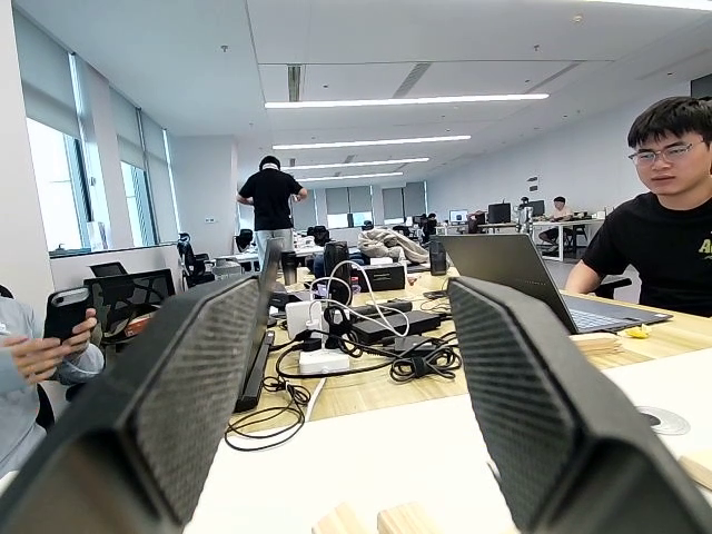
Query: distance from camera to pixel x=467, y=249 in centimetres?
Result: 86.8
Query: What's the range from the camera to pixel x=690, y=197 in centimetres?
Result: 89.9
Query: How far off is pixel x=25, y=417 from pixel x=359, y=433 in centimetres?
Result: 73.5
Query: Is pixel x=521, y=260 in excess of 100 cm from the lens?
Result: No
Query: Now determine: pixel x=350, y=462 or pixel x=334, y=394, which is farther from the camera?
Result: pixel x=334, y=394
Query: camera to pixel x=25, y=417 distance pls
Measure in centimetres.
Result: 67.9
